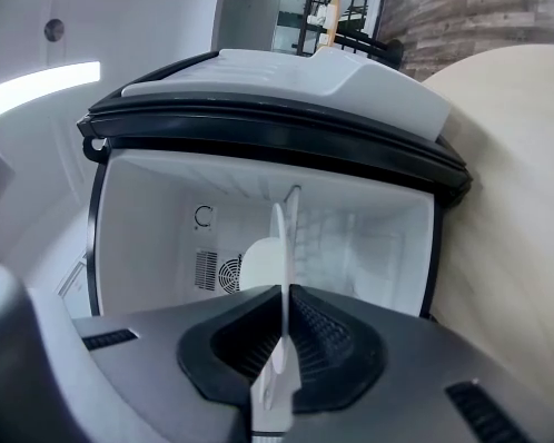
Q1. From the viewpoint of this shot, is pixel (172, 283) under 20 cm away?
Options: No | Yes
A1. No

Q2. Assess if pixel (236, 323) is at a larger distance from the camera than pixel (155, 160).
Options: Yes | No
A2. No

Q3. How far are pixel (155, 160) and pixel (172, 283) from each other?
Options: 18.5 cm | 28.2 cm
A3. 28.2 cm

